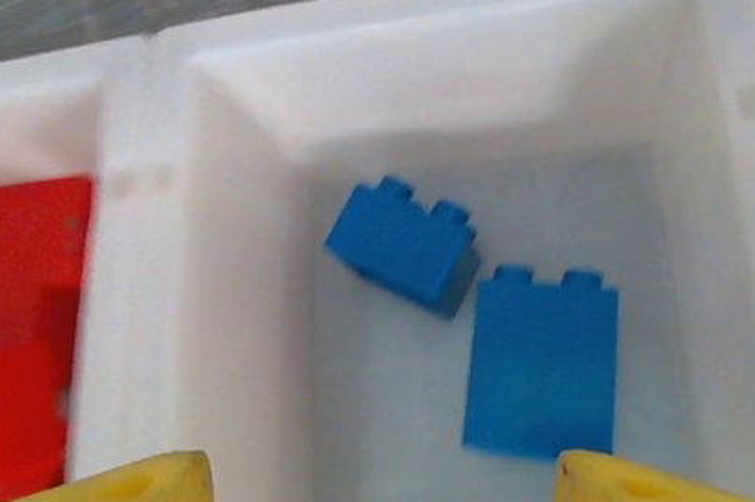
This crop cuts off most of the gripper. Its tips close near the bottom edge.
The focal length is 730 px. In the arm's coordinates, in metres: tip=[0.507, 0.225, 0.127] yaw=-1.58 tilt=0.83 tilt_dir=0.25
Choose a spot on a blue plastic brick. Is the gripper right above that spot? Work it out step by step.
Blue plastic brick: pixel (413, 251)
Going straight down, the gripper lands at: (492, 476)
Error right in the image: about -0.012 m
Error up in the image: about 0.052 m
Image right, in the arm's axes = (cos(yaw), sin(yaw)) = (cos(-1.58), sin(-1.58)) = (-0.009, -1.000)
Image up, in the arm's axes = (-sin(yaw), cos(yaw)) = (1.000, -0.009)
Move = error right * image right + error up * image up = -0.012 * (-0.009, -1.000) + 0.052 * (1.000, -0.009) = (0.052, 0.012) m
Target = tip + move = (0.507, 0.225) + (0.052, 0.012) = (0.559, 0.237) m
Distance to move = sqrt(0.052^2 + 0.012^2) = 0.053 m
Lined up (within 0.02 m)? 0.053 >= 0.02, so no
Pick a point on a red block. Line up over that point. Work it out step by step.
Red block: pixel (28, 233)
Going straight down, the gripper lands at: (492, 476)
Error right in the image: about -0.123 m
Error up in the image: about 0.065 m
Image right, in the arm's axes = (cos(yaw), sin(yaw)) = (cos(-1.58), sin(-1.58)) = (-0.009, -1.000)
Image up, in the arm's axes = (-sin(yaw), cos(yaw)) = (1.000, -0.009)
Move = error right * image right + error up * image up = -0.123 * (-0.009, -1.000) + 0.065 * (1.000, -0.009) = (0.066, 0.122) m
Target = tip + move = (0.507, 0.225) + (0.066, 0.122) = (0.573, 0.347) m
Distance to move = sqrt(0.066^2 + 0.122^2) = 0.139 m
Lined up to begin with (within 0.02 m)? 0.139 >= 0.02, so no
